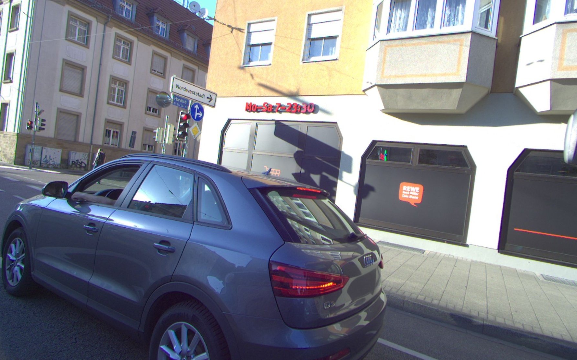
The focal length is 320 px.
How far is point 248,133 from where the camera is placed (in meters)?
11.7

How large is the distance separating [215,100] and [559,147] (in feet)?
31.9

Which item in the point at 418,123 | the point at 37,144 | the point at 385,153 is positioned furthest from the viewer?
the point at 37,144

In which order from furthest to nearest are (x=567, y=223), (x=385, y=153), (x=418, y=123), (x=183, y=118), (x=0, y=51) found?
(x=183, y=118) → (x=0, y=51) → (x=385, y=153) → (x=418, y=123) → (x=567, y=223)

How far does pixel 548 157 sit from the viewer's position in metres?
7.35

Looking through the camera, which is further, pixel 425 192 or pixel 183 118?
pixel 183 118

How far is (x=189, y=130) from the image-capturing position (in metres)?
10.4

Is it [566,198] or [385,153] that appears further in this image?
[385,153]

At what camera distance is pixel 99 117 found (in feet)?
82.7

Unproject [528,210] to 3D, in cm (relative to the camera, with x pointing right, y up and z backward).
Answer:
(566, -69, -750)

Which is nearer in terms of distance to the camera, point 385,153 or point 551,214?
point 551,214

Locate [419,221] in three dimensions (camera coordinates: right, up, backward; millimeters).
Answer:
(3555, -1087, -8648)

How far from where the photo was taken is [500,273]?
6.81 meters

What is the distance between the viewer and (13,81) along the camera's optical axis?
71.7 ft

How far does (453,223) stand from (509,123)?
2692mm

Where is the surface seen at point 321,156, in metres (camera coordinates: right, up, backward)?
(1.06, 0.71, -10.19)

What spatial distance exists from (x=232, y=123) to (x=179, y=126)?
21.5 meters

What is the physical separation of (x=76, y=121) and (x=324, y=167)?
22.3 m

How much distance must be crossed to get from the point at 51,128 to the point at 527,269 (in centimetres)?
2748

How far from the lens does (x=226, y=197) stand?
2.12 metres

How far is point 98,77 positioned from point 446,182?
2604 cm

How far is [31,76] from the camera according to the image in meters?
21.5

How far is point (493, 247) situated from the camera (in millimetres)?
7711
